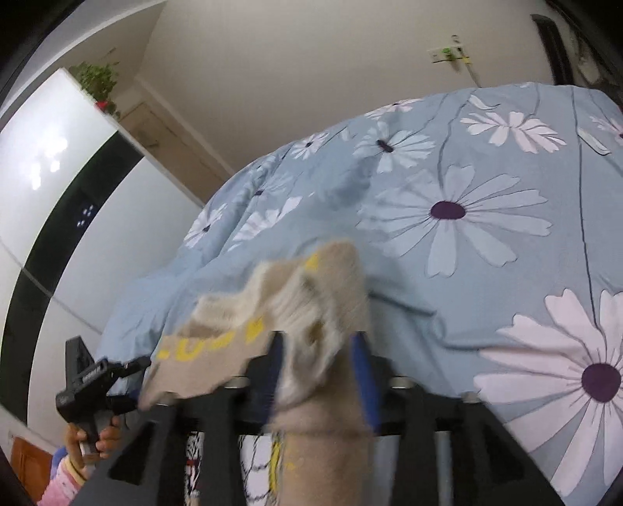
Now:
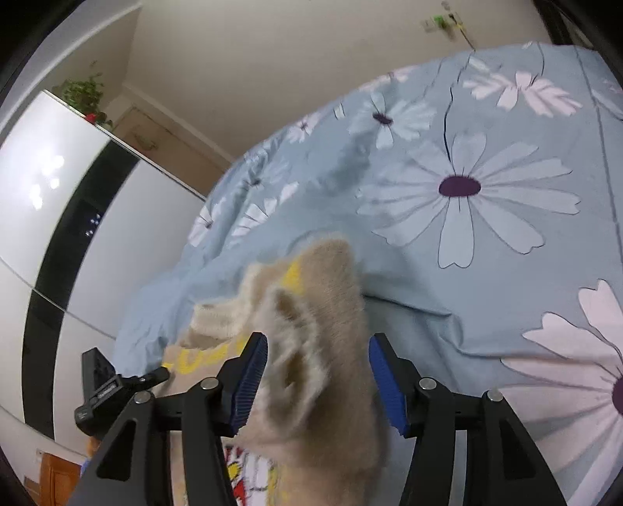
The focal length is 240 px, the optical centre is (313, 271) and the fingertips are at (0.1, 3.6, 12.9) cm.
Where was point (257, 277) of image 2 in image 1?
[267, 271]
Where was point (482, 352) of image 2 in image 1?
[462, 344]
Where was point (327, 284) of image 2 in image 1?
[340, 273]
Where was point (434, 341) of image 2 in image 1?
[421, 335]
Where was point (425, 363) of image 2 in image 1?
[413, 353]
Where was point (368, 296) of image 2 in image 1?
[368, 291]
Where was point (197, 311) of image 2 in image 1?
[201, 303]
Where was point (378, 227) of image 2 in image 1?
[375, 240]
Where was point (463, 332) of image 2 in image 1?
[446, 328]
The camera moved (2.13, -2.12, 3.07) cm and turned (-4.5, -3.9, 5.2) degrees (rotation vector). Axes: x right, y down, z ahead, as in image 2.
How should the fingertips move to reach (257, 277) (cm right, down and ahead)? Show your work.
Match in image 1: (267, 271)
Lens distortion: small
With the camera's turn undone = (267, 271) rotated by (4.5, 3.9, -5.2) degrees = (283, 256)
Shift in x = 283 - 257 = 26 px
Pixels from centre = 283 - 313 = -30 px
Depth = (focal length * move right - pixels from centre * move ahead) / shift = (240 * 2.13 - (-30) * 3.07) / 26 = (511.2 - (-92.1)) / 26 = 603.3 / 26 = 23.2 cm
Right of the camera: about -5.6 cm
Down from the camera: about 0.5 cm
Offset = (right, down, depth) - fingertips = (-5.6, 0.5, 23.2) - (0.1, 3.6, 12.9) = (-5.7, -3.1, 10.3) cm
Would the fingertips close on that exact spot? no
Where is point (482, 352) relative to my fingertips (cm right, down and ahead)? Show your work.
Match in image 1: (462, 344)
Lens distortion: too large to triangulate
Estimated depth: about 13.4 cm
Right of the camera: about 12.2 cm
Down from the camera: about 5.8 cm
Offset = (right, down, depth) - fingertips = (12.2, 5.8, 13.4) - (0.1, 3.6, 12.9) = (12.1, 2.2, 0.5) cm
Would the fingertips close on that exact spot? no
